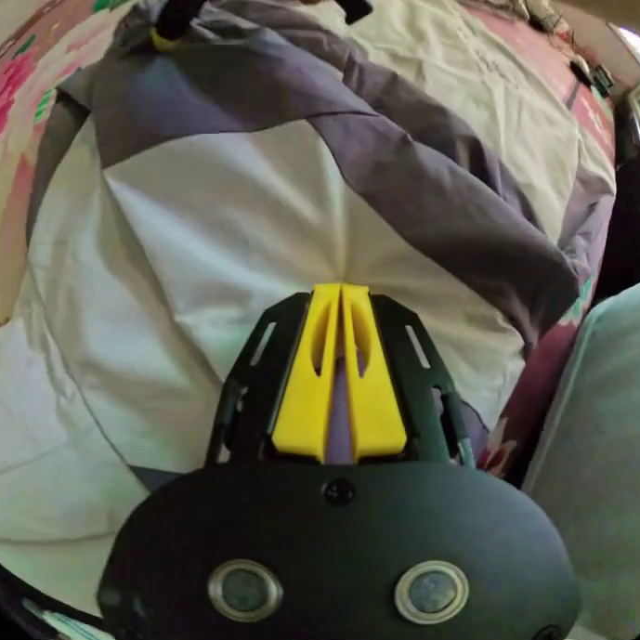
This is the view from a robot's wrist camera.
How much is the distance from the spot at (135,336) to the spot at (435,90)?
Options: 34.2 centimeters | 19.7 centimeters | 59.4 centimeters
34.2 centimeters
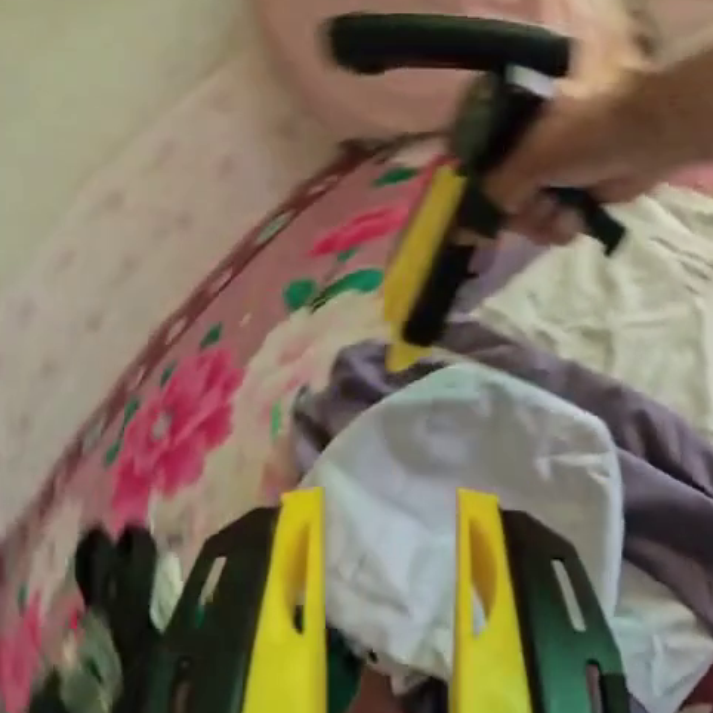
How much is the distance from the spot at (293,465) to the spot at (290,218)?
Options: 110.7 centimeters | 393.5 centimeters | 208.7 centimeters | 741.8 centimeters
110.7 centimeters
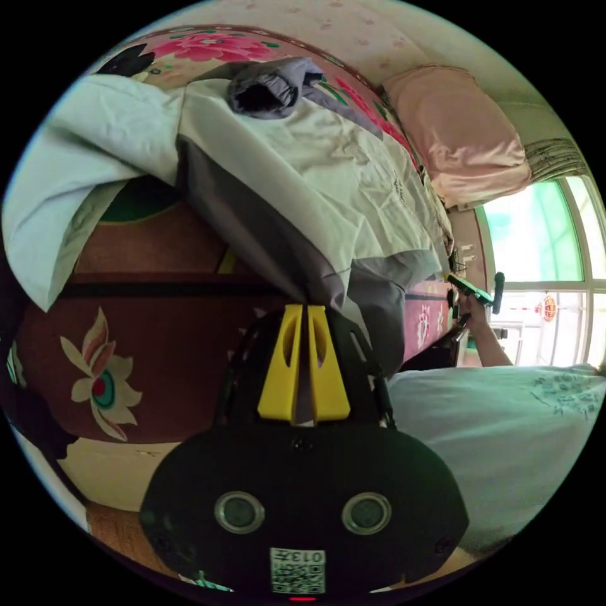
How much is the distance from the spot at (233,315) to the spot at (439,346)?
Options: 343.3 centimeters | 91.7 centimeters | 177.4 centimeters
91.7 centimeters
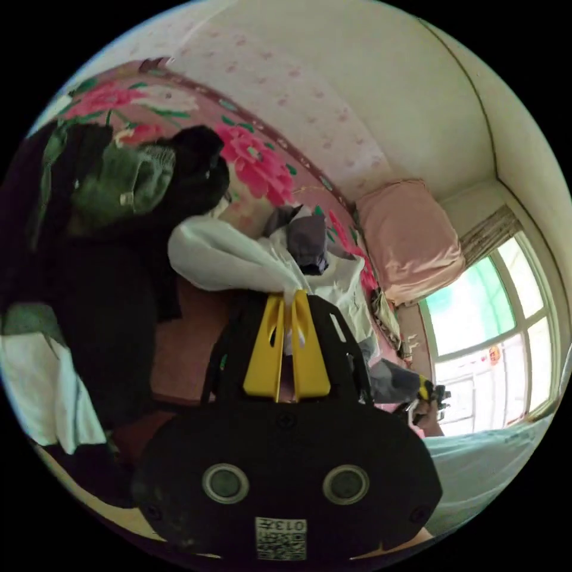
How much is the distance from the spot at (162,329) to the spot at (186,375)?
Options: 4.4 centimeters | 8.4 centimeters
8.4 centimeters
